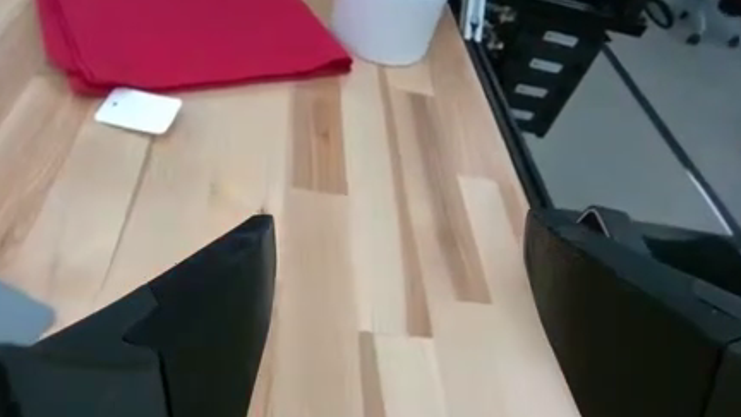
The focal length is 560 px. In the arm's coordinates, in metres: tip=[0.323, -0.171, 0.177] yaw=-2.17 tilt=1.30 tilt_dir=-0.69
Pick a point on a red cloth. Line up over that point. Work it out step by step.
Red cloth: pixel (172, 16)
Going straight down, the gripper lands: below the image
Gap right in the image ≈ -0.116 m
Gap up in the image ≈ 0.357 m
Image right, in the arm's axes = (cos(yaw), sin(yaw)) = (cos(-2.17), sin(-2.17)) = (-0.564, -0.826)
Image up, in the arm's axes = (-sin(yaw), cos(yaw)) = (0.826, -0.564)
Move = gap right × image right + gap up × image up = -0.116 × (-0.564, -0.826) + 0.357 × (0.826, -0.564) = (0.360, -0.106) m
Goal = tip + move = (0.323, -0.171) + (0.360, -0.106) = (0.683, -0.277) m
Length of the move = √(0.360² + (-0.106)²) = 0.375 m
Lined up already (within 0.02 m)? 0.375 ≥ 0.02, so no
